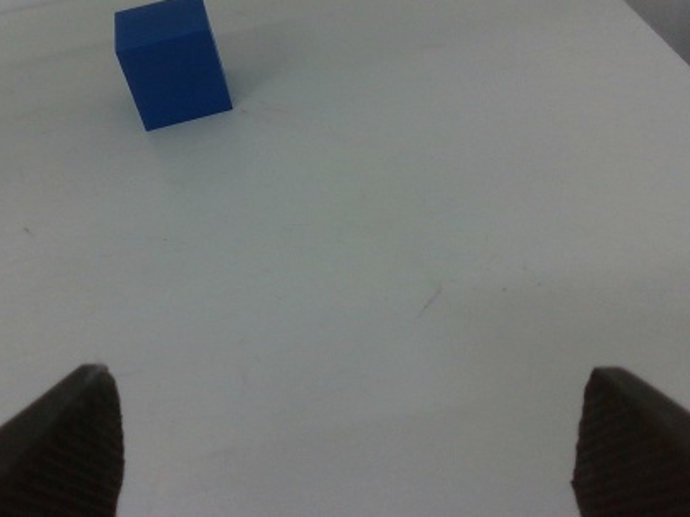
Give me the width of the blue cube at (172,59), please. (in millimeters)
51
